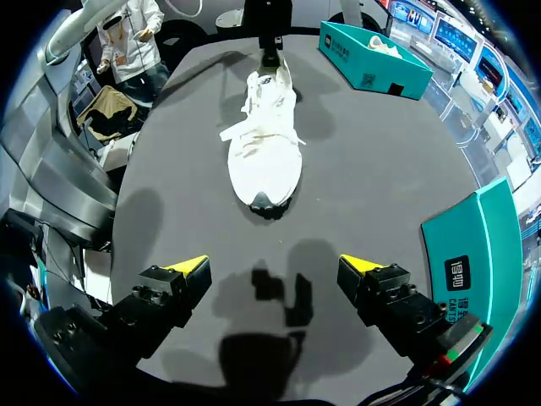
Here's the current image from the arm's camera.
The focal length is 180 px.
Is it the spot at (343, 285) or the spot at (210, 301) that's farther from the camera? Use a full sentence.
When the spot at (343, 285) and the spot at (210, 301) are compared by camera distance, the farther is the spot at (210, 301).
Between the spot at (196, 244) and the spot at (346, 316), which is nearer the lens? Use a full sentence.
Of the spot at (346, 316) and the spot at (196, 244), nearest the camera position is the spot at (346, 316).
How much distance lies between the spot at (210, 301) and the spot at (196, 244), point to point (meters)? Use a full sentence.
The real-world distance between the spot at (210, 301) and the spot at (196, 244) is approximately 0.090 m.
Work out how far the spot at (235, 293) is from the camera's viewpoint. (Unit: meters) Use a full sentence.
The distance from the camera to the spot at (235, 293) is 0.222 m.
At what distance from the camera does the spot at (132, 187) appear (meters)? Use a full sentence.
The camera depth at the spot at (132, 187) is 0.302 m.
How far into the scene is the spot at (297, 318), counting from the camera (meters)? Use a full sentence.
The distance from the camera to the spot at (297, 318) is 0.204 m.
What is the true 3D distance from the spot at (297, 318) to the spot at (343, 285) (meters)? Use a full sentence.
Measured in 3D, the distance from the spot at (297, 318) to the spot at (343, 285) is 0.160 m.
